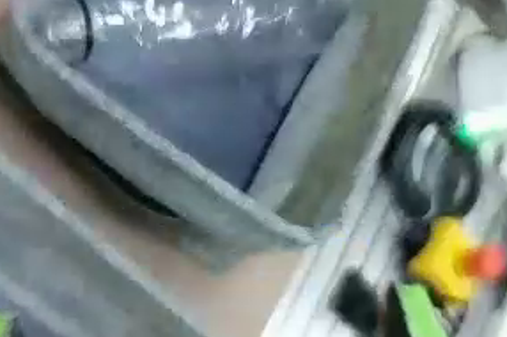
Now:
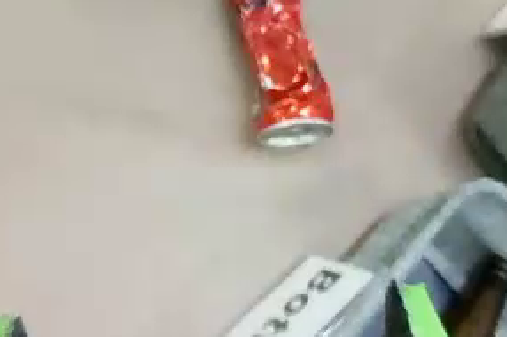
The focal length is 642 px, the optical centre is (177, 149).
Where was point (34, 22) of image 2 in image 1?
out of view
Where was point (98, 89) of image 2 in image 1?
out of view
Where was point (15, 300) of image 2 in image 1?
out of view
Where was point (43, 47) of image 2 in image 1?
out of view
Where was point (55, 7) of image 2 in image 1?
out of view
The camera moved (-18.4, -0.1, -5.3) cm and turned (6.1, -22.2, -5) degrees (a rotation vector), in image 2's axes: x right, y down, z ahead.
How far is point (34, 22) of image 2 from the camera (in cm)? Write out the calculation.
In image 1: out of view, so can't triangulate
Depth ≈ 44.0 cm
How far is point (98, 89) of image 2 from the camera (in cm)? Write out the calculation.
In image 1: out of view, so can't triangulate
Depth ≈ 43.2 cm
